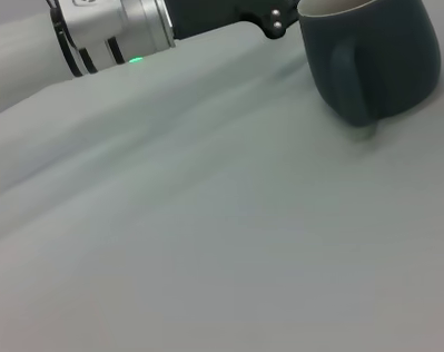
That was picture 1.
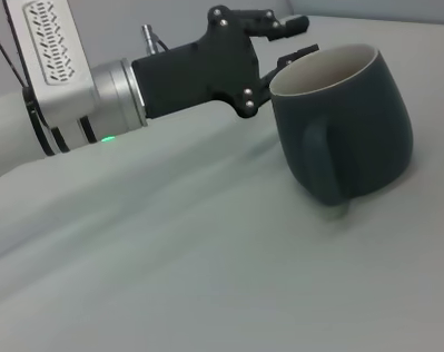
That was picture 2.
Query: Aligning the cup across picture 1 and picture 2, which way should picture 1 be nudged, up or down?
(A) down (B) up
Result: (A)
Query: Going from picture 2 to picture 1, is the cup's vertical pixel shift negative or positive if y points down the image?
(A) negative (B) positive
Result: (A)
